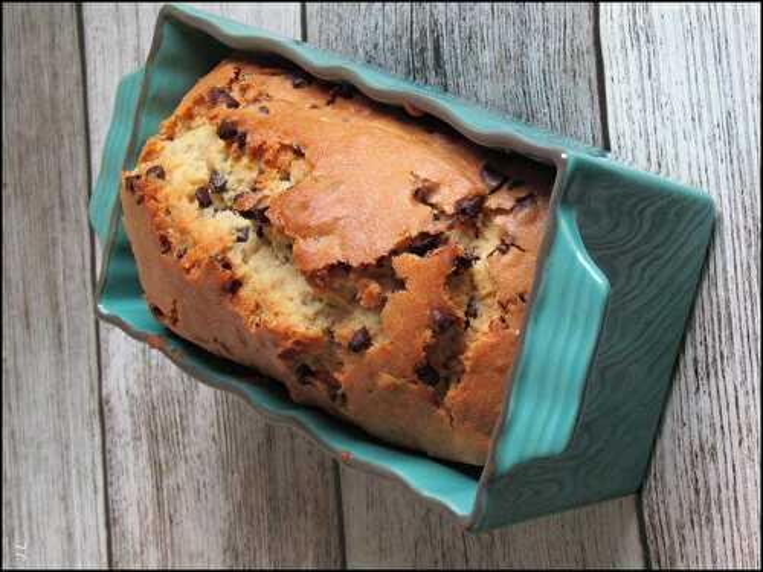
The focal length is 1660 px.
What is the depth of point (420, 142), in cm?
85.3
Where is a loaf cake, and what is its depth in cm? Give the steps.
Location: (341, 249)
Edge pixels: (154, 136), (511, 356)
Size in pixels = √((511 - 154)² + (356 - 136)²) = 419 px
Actual size ≈ 21.5 cm
Depth = focal length × actual size / size in pixels = 1660 × 21.5 / 419 = 85.2 cm
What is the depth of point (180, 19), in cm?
94.2
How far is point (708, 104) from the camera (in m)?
0.946
